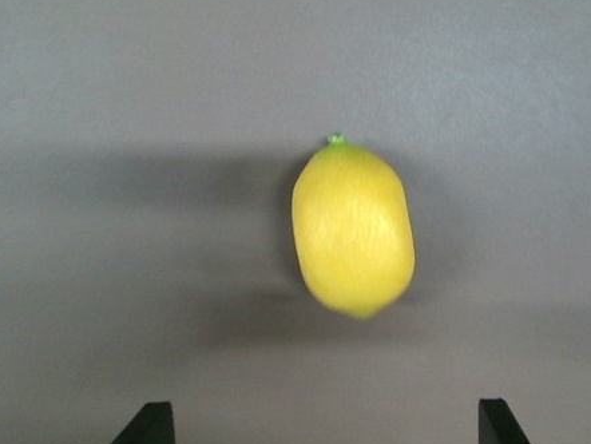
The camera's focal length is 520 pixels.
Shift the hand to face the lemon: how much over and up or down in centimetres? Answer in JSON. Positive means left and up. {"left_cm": -0.7, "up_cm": 5.4}
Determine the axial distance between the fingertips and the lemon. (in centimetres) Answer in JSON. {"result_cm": 8.9}
